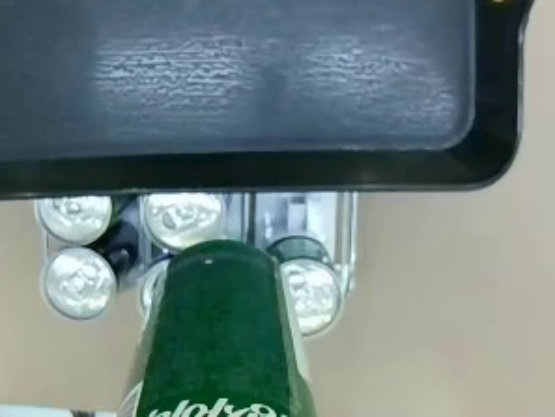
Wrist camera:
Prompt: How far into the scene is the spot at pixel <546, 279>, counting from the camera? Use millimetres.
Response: About 564 mm

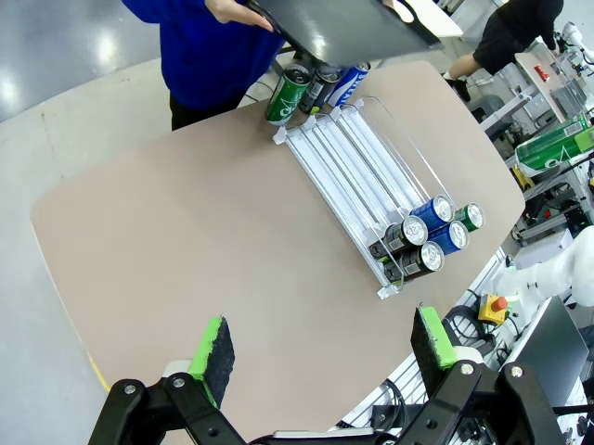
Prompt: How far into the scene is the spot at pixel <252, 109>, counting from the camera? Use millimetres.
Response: About 655 mm

